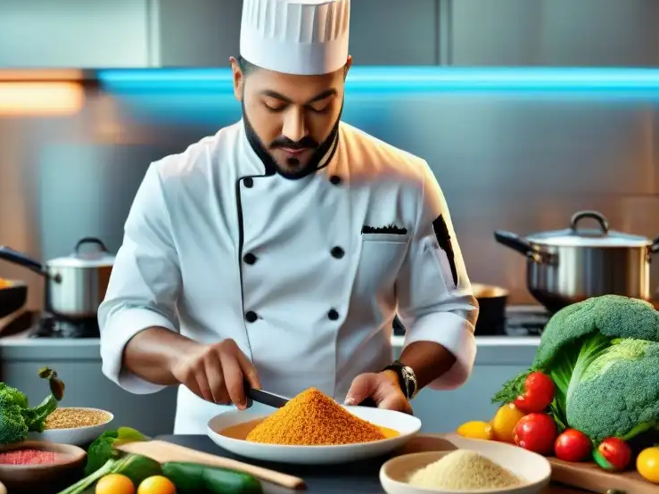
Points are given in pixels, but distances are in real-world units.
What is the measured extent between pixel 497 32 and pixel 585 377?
221 cm

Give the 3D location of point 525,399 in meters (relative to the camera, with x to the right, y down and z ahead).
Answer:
(0.31, 0.24, 1.66)

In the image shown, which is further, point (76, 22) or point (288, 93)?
point (76, 22)

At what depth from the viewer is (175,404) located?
326 centimetres

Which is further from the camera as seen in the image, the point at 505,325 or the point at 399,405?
the point at 505,325

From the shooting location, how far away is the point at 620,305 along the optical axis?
5.39 feet

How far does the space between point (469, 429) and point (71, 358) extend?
1.83 meters

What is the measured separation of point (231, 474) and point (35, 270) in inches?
83.8

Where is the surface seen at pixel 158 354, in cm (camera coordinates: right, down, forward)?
(-32, 20, 196)

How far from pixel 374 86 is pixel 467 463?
8.81 ft

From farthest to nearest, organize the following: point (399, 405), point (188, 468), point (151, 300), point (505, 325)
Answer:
point (505, 325) > point (151, 300) > point (399, 405) > point (188, 468)

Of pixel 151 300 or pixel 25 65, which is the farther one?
pixel 25 65

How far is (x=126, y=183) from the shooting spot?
393 centimetres

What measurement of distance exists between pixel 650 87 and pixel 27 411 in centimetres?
301

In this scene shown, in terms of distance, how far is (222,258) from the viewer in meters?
2.23

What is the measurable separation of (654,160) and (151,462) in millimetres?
2980

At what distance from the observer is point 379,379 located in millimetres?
1835

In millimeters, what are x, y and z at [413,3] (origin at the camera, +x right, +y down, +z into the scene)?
(292, -851, 3669)

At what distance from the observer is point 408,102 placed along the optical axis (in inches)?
155

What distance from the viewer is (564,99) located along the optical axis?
393 centimetres

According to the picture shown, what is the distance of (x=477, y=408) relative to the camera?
128 inches

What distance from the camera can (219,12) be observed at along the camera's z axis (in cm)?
363

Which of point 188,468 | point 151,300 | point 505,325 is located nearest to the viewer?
point 188,468
